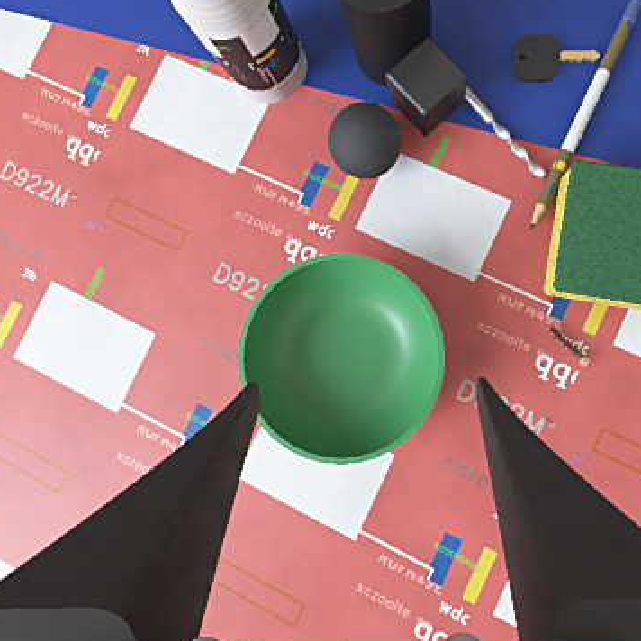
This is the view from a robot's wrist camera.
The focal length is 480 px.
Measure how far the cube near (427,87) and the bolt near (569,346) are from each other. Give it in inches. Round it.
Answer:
6
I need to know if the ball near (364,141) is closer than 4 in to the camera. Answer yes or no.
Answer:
no
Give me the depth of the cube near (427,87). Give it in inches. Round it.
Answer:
9
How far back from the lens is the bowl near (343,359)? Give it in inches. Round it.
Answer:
11
